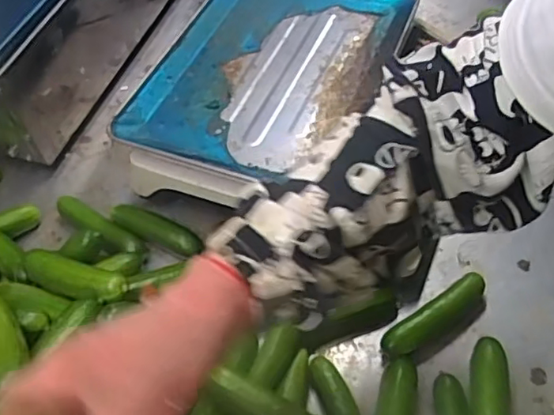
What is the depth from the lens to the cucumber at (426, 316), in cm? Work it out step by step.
Edges: (383, 355), (485, 282)
True size across the view ≈ 11.8 cm
Size in pixels = sqrt((485 - 383)^2 + (355 - 282)^2) = 125 px
Focal length ≈ 590 px
Depth = focal length * true size / size in pixels = 590 * 11.8 / 125 = 55.7 cm
